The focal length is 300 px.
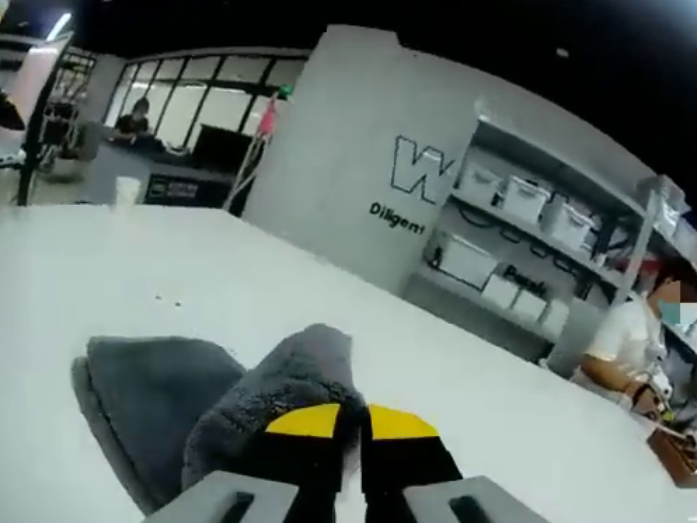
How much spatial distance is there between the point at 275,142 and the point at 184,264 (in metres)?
2.437

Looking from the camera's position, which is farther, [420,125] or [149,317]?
[420,125]

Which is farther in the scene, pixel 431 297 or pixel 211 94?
pixel 211 94

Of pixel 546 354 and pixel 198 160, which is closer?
pixel 546 354

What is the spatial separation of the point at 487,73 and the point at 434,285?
2.042m

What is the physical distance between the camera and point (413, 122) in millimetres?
2378

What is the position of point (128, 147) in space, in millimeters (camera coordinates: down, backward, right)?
(-966, -1836, -1825)

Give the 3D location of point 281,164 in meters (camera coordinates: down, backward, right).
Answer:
(-0.920, -2.658, -0.633)

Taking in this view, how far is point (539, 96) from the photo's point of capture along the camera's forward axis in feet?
6.549

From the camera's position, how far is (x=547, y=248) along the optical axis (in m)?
2.114

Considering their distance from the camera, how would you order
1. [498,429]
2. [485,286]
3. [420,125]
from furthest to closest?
[420,125] → [485,286] → [498,429]

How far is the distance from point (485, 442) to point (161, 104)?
5.804 m

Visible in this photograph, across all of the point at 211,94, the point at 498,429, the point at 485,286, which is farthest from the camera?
the point at 211,94

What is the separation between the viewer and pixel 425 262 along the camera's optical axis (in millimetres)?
2219

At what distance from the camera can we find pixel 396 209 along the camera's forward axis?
2.507 meters

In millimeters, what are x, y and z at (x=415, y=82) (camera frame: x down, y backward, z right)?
(-1649, -2315, 622)

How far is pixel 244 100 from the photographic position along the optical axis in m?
3.415

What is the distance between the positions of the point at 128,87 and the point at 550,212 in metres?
7.175

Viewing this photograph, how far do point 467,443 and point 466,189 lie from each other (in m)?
1.855

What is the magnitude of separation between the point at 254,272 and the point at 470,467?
0.545 metres

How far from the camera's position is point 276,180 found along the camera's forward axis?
2688 mm

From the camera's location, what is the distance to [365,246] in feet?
8.593

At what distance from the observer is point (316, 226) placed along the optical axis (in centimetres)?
271.6
